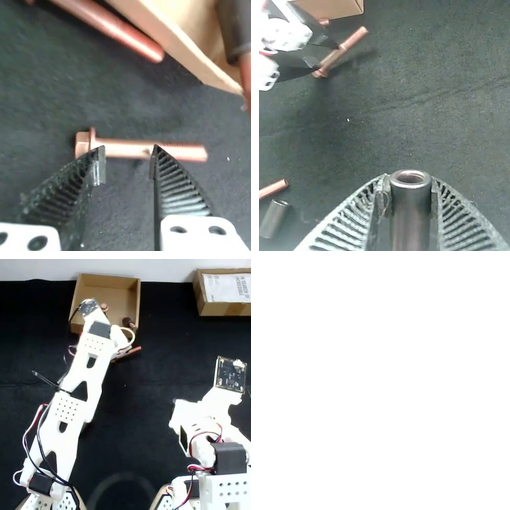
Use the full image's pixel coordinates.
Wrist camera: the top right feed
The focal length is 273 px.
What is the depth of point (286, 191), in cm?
27.5
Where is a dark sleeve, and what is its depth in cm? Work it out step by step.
Pixel: (409, 212)
Opposite edges: (392, 214), (430, 214)
Span in pixels = 430 - 392 = 38 px
True span ~ 1.8 cm
Depth = focal length * true span / span in pixels = 273 * 1.8 / 38 = 12.9 cm
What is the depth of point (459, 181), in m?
0.25
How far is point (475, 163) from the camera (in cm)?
24.7
